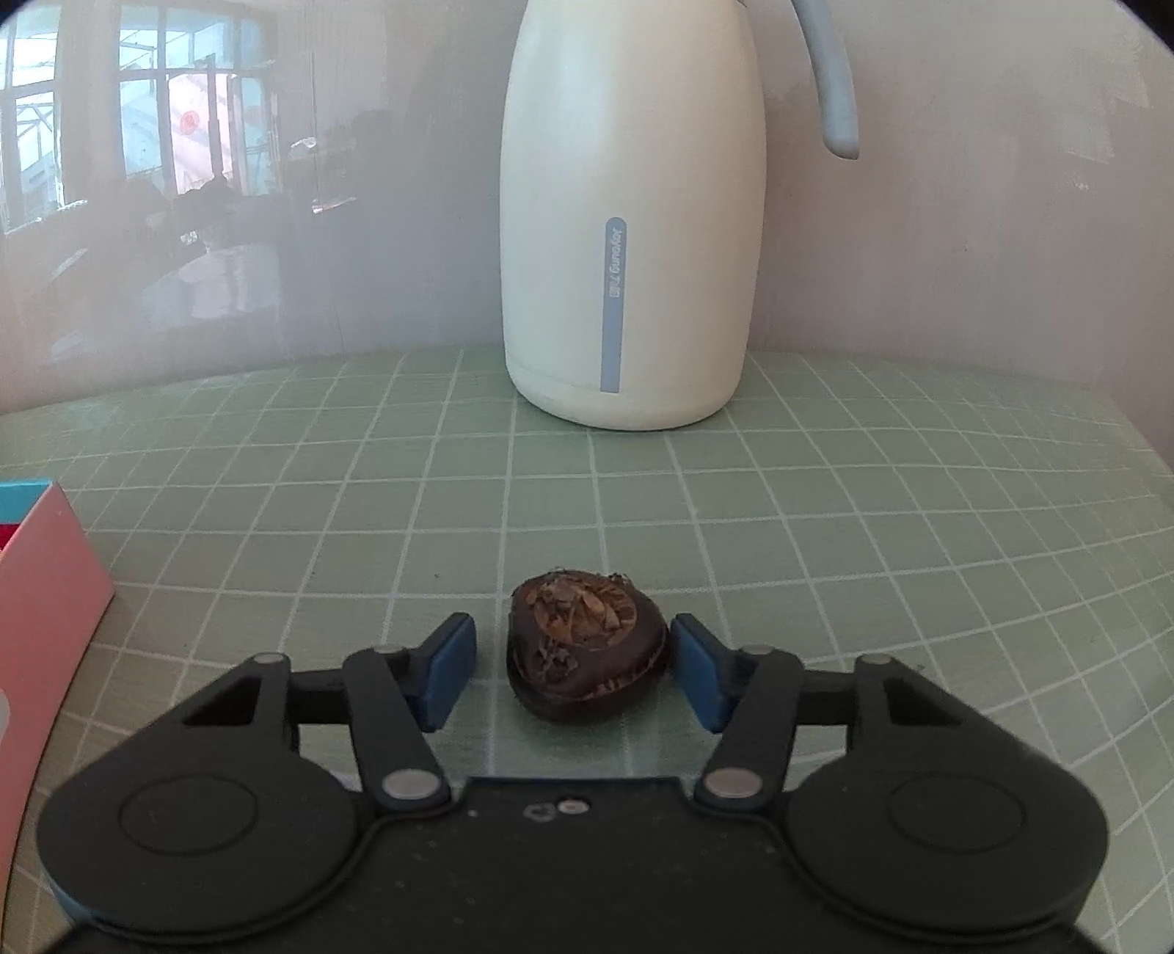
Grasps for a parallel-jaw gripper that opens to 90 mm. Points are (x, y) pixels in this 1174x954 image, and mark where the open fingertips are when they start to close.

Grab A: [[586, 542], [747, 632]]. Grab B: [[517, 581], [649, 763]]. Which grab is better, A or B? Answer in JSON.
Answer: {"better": "B", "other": "misses"}

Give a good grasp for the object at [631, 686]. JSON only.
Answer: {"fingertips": [[475, 657], [701, 665]]}

